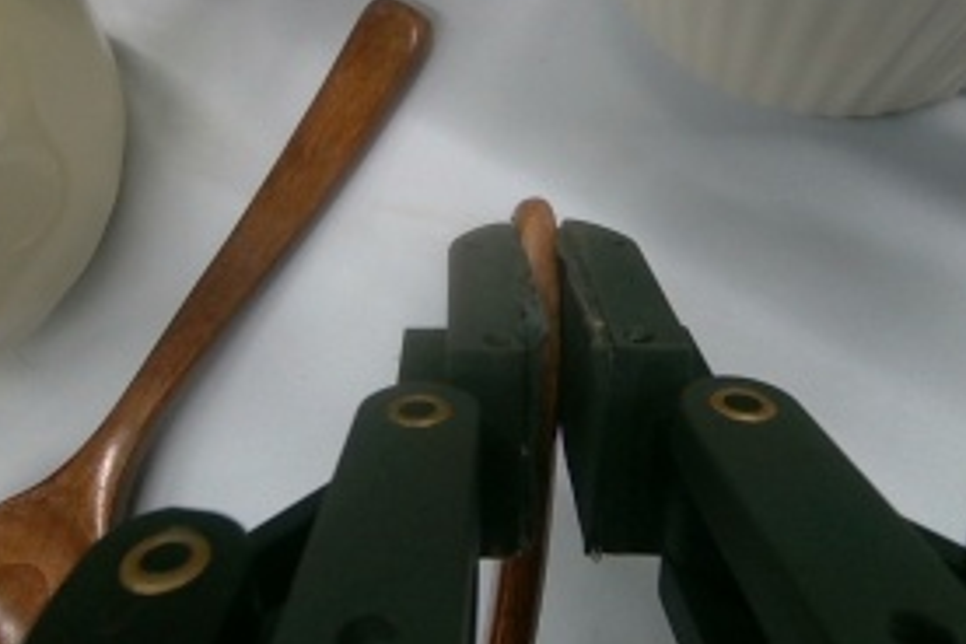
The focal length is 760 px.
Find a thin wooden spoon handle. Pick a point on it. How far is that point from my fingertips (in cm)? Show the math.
Where the fingertips would meet: at (528, 276), depth ≈ 11.2 cm
Thin wooden spoon handle: at (383, 50), depth ≈ 15.3 cm
Ahead = object depth − fingertip depth = 15.3 − 11.2 = 4.1 cm
Right of the fingertips ≈ -2.6 cm
Down from the fingertips ≈ -4.3 cm
Straight-line distance = √(ahead² + right² + down²) = √(4.1² + (-2.6)² + (-4.3)²) = 6.5 cm
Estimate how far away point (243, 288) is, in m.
0.149
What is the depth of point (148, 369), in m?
0.148
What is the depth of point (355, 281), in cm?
15.2
